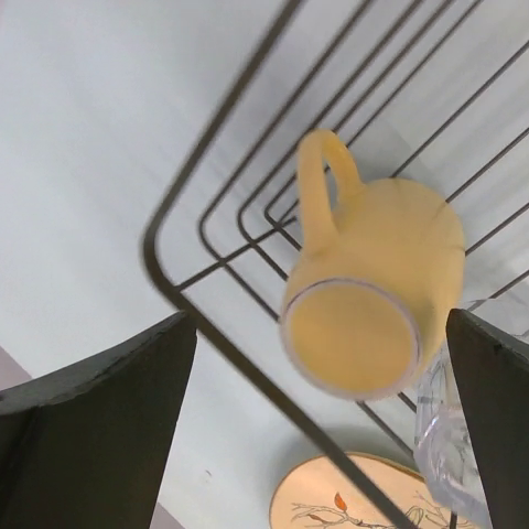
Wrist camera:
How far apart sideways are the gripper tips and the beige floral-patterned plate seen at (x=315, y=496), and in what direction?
left: 7 mm
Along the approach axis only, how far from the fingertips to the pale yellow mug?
10 mm
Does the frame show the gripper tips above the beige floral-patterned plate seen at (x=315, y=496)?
yes
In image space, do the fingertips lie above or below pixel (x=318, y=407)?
above
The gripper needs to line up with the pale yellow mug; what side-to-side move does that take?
right: 19 mm
